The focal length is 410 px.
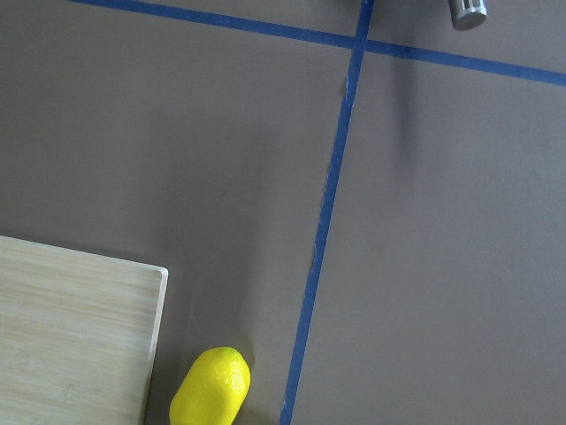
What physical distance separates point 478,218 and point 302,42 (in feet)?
0.72

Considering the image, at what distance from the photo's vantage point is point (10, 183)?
377 millimetres

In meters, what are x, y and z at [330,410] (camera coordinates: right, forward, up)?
(0.041, 0.367, -0.179)

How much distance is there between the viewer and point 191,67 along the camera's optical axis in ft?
1.21

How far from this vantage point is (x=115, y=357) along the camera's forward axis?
0.37m

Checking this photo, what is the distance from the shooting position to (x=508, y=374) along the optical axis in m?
0.36

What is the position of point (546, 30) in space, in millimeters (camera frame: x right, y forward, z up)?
(227, 353, 157)

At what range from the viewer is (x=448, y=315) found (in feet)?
1.19

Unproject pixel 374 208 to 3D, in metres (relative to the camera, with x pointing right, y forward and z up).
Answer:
(0.080, 0.362, 0.002)

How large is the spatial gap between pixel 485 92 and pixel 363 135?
111 mm

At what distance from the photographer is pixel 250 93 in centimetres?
36.5

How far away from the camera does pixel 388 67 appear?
1.179 ft

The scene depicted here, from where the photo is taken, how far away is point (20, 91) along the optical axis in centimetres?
37.6

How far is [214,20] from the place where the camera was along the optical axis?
366 millimetres

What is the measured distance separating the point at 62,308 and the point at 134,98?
7.89 inches

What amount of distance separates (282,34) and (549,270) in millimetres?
313

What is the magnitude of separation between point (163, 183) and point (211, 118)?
0.07m

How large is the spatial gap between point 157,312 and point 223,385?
0.09 m
